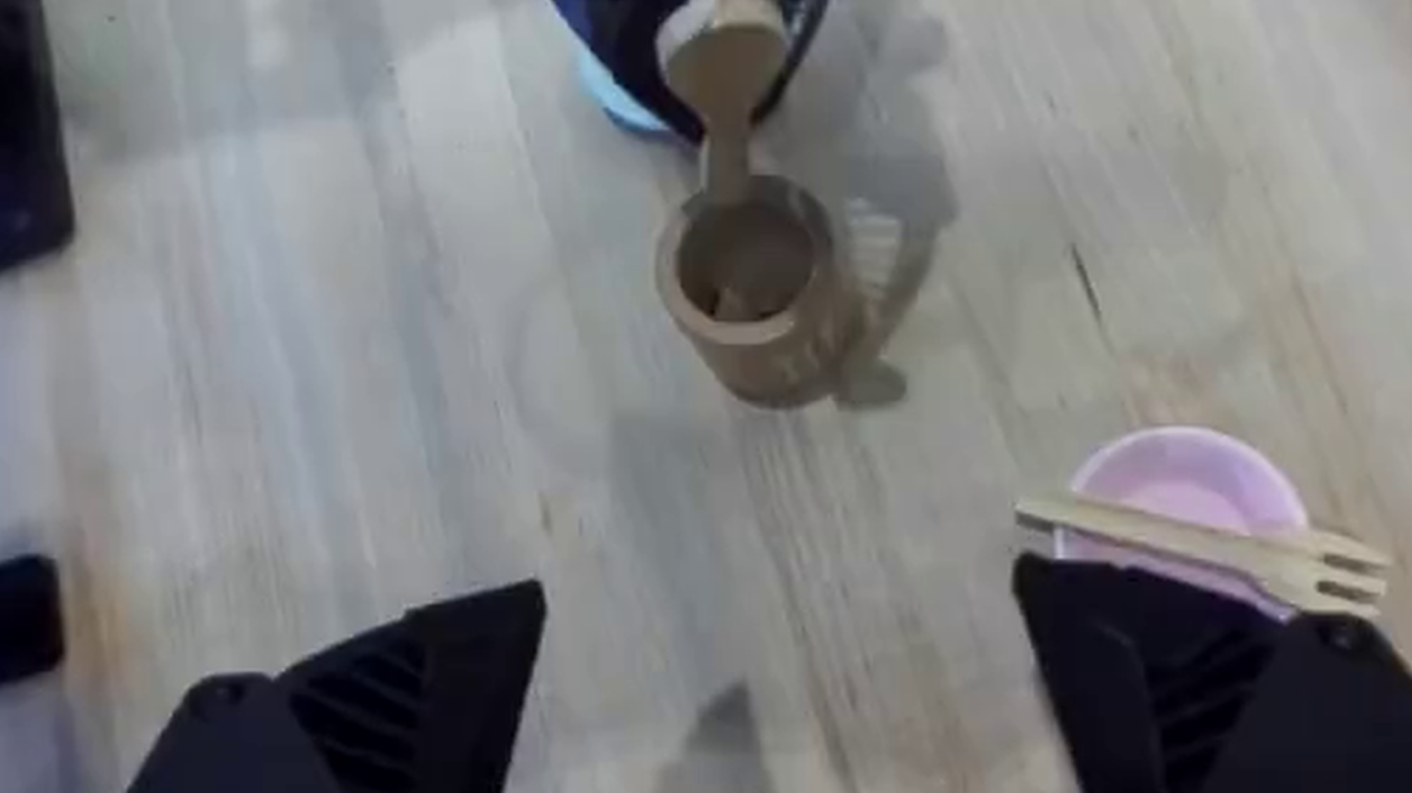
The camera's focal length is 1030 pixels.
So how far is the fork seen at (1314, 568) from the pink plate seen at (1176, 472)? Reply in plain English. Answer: Just about 0.051 meters.
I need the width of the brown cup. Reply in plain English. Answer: Approximately 0.054 meters.
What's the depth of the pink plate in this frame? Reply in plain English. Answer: The camera is 0.340 meters from the pink plate.
